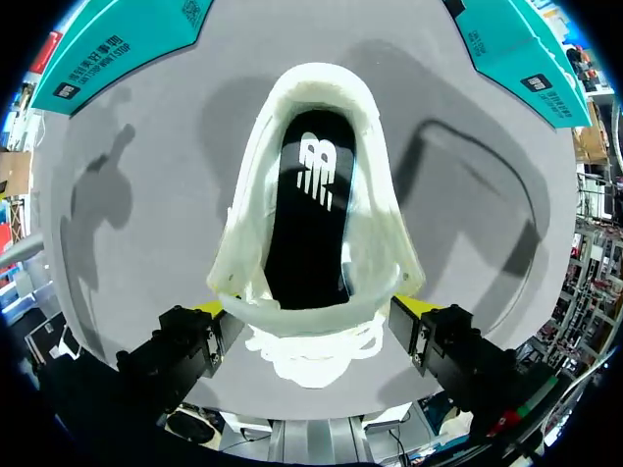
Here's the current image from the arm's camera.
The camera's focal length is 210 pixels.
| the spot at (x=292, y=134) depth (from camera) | 147 millimeters |
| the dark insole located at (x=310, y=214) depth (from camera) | 158 millimeters |
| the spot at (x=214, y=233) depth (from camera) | 202 millimeters |
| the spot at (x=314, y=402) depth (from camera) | 263 millimeters |
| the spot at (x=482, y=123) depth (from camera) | 183 millimeters |
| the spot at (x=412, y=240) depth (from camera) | 212 millimeters |
